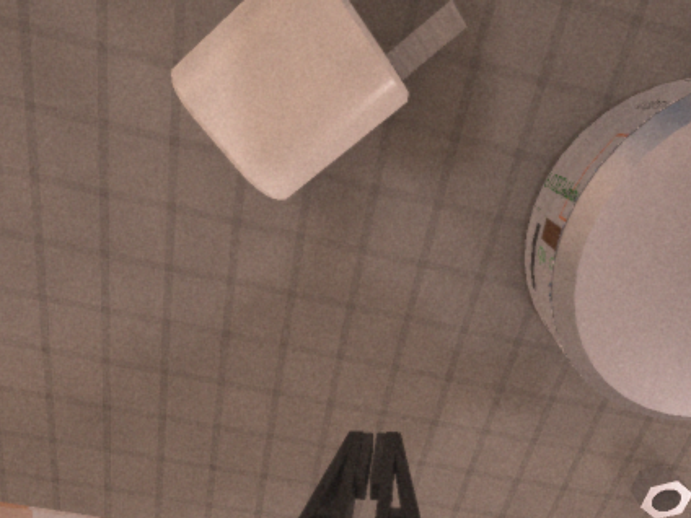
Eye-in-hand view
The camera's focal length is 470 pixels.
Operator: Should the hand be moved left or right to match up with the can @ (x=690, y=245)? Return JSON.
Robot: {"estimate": "right"}
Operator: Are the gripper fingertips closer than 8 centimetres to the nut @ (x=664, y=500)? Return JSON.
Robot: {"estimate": false}
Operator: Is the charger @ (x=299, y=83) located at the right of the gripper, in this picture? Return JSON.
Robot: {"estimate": false}
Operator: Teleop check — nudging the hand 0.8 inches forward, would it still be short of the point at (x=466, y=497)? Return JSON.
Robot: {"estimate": true}
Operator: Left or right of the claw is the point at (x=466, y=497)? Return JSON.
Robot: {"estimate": "right"}
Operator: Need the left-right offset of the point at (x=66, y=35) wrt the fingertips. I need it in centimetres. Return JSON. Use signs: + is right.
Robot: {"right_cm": -7.8}
